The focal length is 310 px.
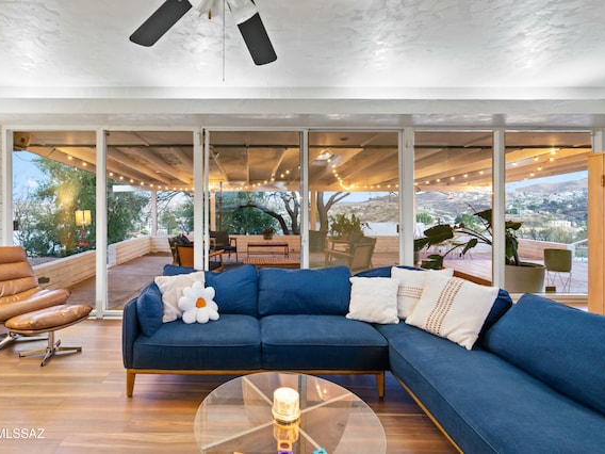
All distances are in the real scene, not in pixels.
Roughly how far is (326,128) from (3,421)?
3976mm

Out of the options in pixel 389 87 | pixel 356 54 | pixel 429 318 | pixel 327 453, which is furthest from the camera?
pixel 389 87

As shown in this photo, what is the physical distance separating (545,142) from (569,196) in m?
0.84

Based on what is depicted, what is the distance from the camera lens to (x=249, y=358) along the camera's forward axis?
7.37 feet

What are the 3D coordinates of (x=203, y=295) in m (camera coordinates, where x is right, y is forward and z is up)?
(-0.86, 2.67, -0.60)

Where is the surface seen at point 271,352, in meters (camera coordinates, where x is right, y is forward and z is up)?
(-0.23, 2.26, -0.91)

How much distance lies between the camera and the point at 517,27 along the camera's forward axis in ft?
8.17

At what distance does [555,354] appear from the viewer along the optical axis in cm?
171

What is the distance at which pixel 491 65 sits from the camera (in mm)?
3120

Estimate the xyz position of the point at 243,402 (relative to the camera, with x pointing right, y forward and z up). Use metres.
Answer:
(-0.32, 1.67, -0.95)

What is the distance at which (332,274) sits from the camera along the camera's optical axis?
2.98m

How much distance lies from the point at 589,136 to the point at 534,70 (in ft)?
6.13

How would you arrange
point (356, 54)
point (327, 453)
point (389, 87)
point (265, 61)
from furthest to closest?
1. point (389, 87)
2. point (356, 54)
3. point (265, 61)
4. point (327, 453)

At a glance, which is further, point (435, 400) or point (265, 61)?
point (265, 61)

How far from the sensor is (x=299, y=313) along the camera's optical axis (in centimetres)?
283

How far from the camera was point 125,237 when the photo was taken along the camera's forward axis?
4289 millimetres

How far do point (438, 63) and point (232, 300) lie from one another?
3.01m

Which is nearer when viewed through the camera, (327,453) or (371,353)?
(327,453)

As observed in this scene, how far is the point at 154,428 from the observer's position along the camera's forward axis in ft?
6.32

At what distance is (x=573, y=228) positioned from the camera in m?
4.47

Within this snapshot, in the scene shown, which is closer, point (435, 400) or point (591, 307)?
point (435, 400)

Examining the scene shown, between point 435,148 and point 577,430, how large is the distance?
3.63m

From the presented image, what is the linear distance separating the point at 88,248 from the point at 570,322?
4.97 m
